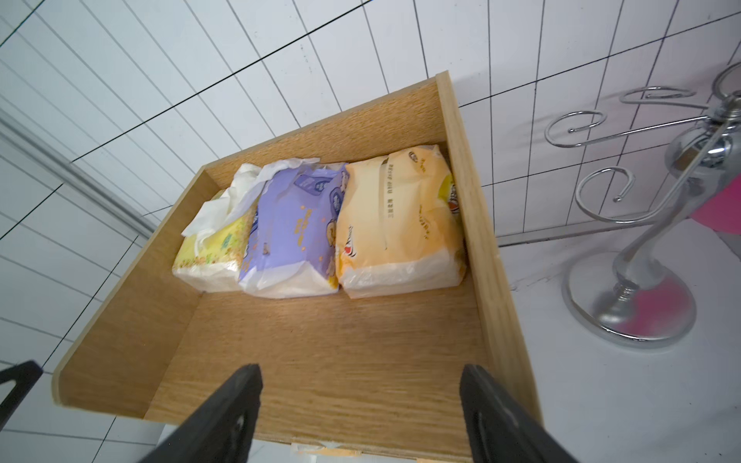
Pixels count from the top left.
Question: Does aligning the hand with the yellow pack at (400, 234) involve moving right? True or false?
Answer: True

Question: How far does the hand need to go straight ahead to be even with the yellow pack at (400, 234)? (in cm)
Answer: Around 11.5 cm

